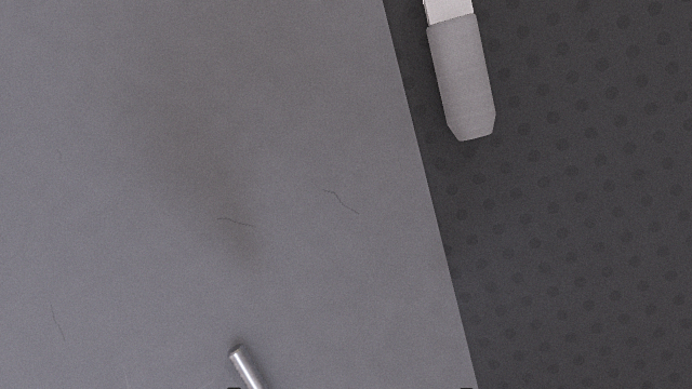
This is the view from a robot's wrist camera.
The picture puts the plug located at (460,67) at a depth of 15.8 cm.
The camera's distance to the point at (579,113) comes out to 17.3 cm.
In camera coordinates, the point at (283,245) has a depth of 18.8 cm.
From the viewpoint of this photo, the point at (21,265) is 19.6 cm away.
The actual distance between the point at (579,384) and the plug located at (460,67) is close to 13.5 cm.
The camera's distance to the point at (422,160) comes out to 17.9 cm.
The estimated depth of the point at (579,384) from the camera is 19.6 cm.
